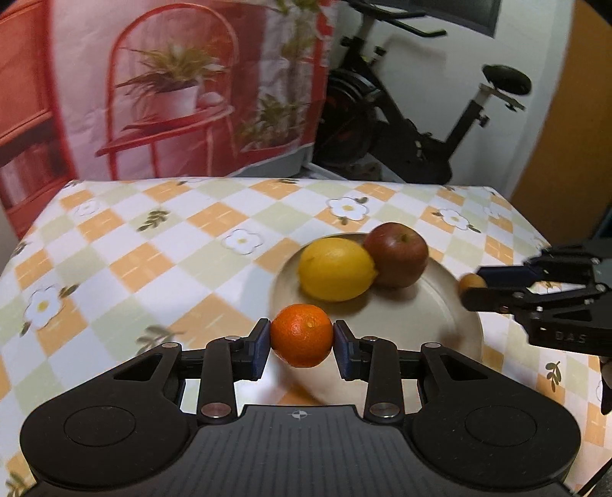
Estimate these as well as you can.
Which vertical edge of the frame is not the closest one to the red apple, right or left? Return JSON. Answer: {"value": "left"}
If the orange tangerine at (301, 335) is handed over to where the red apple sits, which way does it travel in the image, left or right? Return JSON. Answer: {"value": "right"}
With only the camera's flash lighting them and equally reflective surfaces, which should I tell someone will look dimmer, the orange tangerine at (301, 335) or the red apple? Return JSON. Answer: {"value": "the red apple"}
